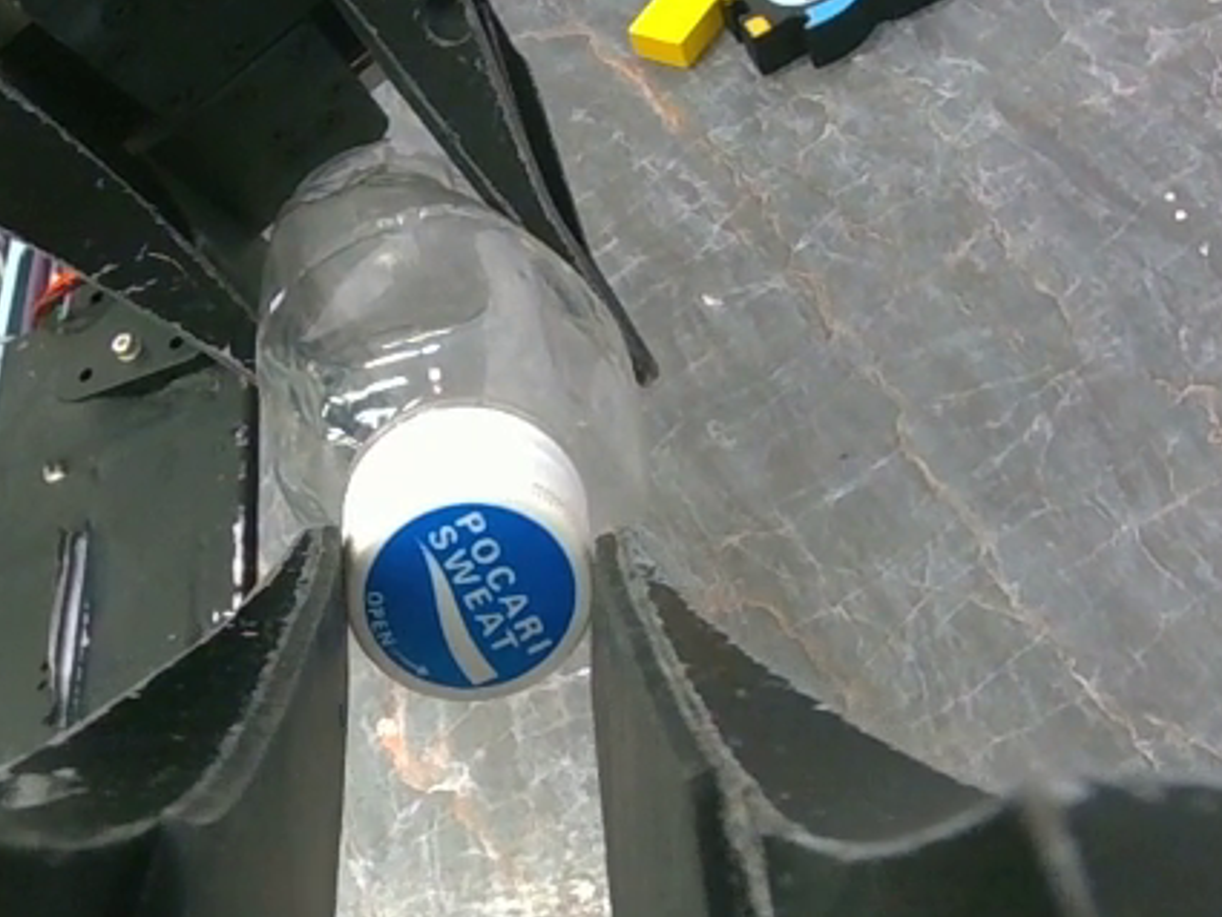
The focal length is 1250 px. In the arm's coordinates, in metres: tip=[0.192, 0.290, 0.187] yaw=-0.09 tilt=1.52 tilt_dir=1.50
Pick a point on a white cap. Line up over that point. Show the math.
White cap: pixel (464, 498)
Where the gripper would land: (475, 549)
Gap right in the image ≈ 0.004 m
Gap up in the image ≈ -0.002 m
Image right, in the arm's axes = (cos(yaw), sin(yaw)) = (cos(-0.09), sin(-0.09)) = (0.996, -0.090)
Image up, in the arm's axes = (-sin(yaw), cos(yaw)) = (0.090, 0.996)
Move = gap right * image right + gap up * image up = 0.004 * (0.996, -0.090) + (-0.002) * (0.090, 0.996) = (0.004, -0.002) m
Goal = tip + move = (0.192, 0.290) + (0.004, -0.002) = (0.196, 0.288) m
Length of the move = sqrt(0.004^2 + (-0.002)^2) = 0.004 m
Lined up before moving (within 0.02 m)? 0.004 < 0.02, so yes
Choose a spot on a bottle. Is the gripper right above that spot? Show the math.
Bottle: pixel (447, 392)
Where the gripper would land: (475, 549)
Gap right in the image ≈ -0.003 m
Gap up in the image ≈ 0.023 m
Image right, in the arm's axes = (cos(yaw), sin(yaw)) = (cos(-0.09), sin(-0.09)) = (0.996, -0.090)
Image up, in the arm's axes = (-sin(yaw), cos(yaw)) = (0.090, 0.996)
Move = gap right * image right + gap up * image up = -0.003 * (0.996, -0.090) + 0.023 * (0.090, 0.996) = (-0.001, 0.023) m
Goal = tip + move = (0.192, 0.290) + (-0.001, 0.023) = (0.191, 0.313) m
Length of the move = sqrt((-0.001)^2 + 0.023^2) = 0.023 m
Lined up (within 0.02 m)? 0.023 >= 0.02, so no
